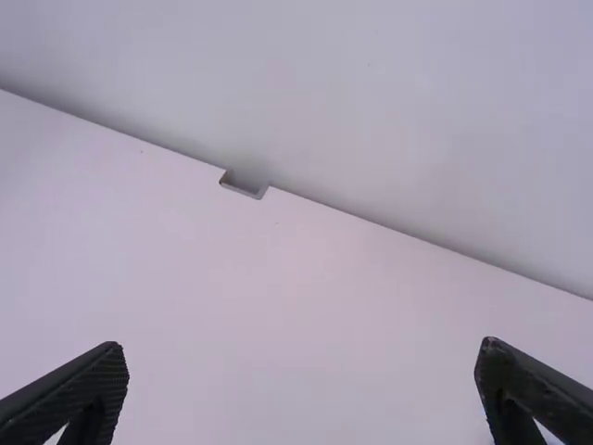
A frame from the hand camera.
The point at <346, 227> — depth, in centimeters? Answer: 48.8 cm
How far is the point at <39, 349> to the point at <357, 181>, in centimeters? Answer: 39.4 cm
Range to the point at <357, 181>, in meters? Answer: 0.481 m
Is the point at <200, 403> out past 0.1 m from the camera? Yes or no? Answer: Yes
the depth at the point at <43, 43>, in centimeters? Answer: 49.5 cm
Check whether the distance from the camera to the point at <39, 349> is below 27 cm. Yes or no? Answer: No
